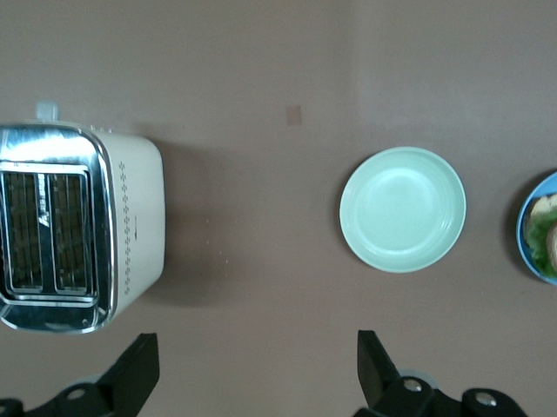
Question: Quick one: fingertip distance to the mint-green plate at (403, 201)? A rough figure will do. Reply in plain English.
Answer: 0.44m.

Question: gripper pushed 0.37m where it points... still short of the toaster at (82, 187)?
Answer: No

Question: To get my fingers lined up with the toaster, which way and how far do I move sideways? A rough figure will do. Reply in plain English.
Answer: Estimate: 0.21m left.

